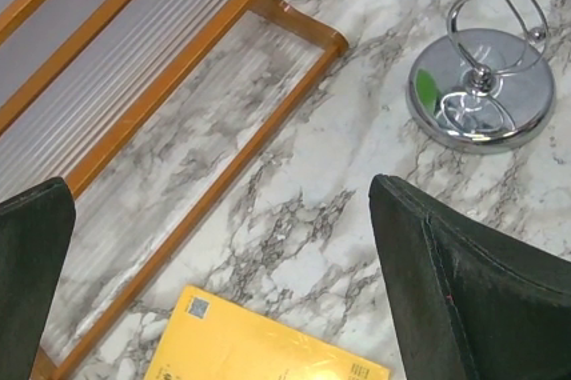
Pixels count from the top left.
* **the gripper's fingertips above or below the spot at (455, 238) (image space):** Above.
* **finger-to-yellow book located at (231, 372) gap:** 40 centimeters.
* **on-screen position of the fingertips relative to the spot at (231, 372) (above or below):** Above.
